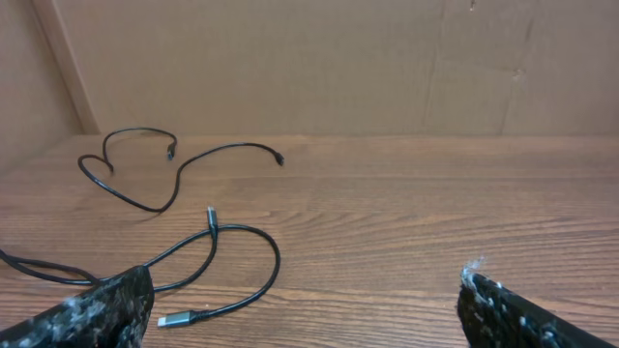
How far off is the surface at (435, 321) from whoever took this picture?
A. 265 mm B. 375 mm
A
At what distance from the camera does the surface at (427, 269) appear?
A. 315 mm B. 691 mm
A
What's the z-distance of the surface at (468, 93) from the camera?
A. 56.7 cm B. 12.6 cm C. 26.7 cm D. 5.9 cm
A
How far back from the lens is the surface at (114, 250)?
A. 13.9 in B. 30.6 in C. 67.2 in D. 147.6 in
A
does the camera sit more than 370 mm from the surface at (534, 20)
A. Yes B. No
A
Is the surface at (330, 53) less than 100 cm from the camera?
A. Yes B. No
A
